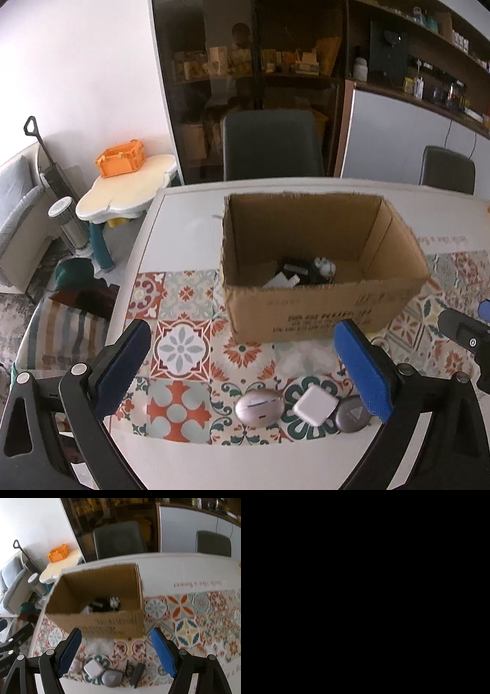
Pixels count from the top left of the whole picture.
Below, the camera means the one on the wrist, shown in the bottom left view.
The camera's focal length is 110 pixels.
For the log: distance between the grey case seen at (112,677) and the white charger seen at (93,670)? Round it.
5 cm

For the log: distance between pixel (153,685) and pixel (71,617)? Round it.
26 cm

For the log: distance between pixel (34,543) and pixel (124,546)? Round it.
155 cm

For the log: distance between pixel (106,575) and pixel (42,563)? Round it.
190 cm

